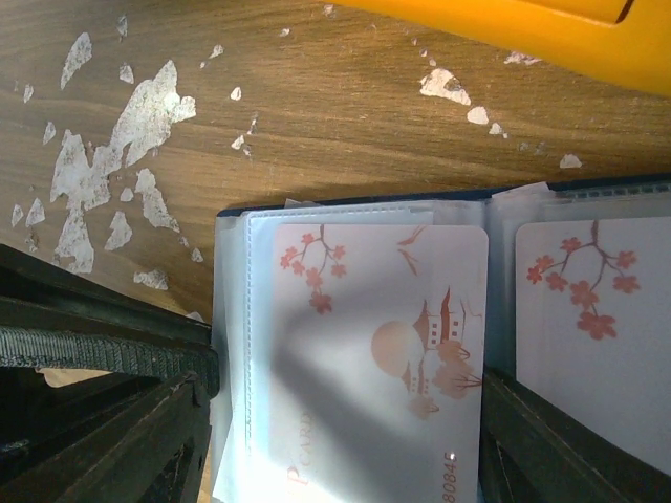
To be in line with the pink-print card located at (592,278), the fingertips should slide 0.048 metres right.
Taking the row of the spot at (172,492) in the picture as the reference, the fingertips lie above it.
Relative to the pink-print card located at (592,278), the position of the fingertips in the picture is lower.
